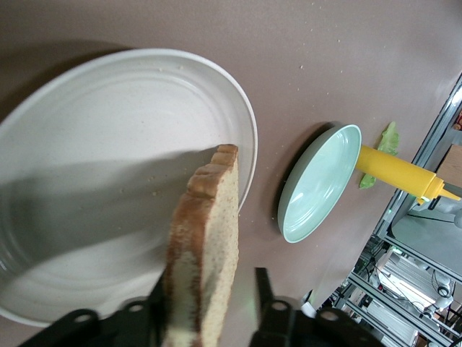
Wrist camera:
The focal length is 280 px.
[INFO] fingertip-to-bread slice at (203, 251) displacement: 0.2 cm left, 3.6 cm up, 4.8 cm back
